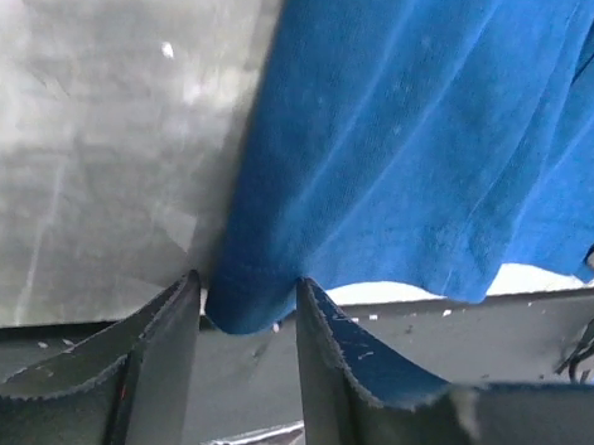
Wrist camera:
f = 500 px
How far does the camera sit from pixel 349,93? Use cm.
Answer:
Around 12.6 cm
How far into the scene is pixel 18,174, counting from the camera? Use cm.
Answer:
Around 10.3 cm
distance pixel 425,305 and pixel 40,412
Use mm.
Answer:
Around 206 mm
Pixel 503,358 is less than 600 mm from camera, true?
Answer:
Yes
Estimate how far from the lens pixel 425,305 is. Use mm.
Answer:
Around 233 mm
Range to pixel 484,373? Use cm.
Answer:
Around 33.1 cm
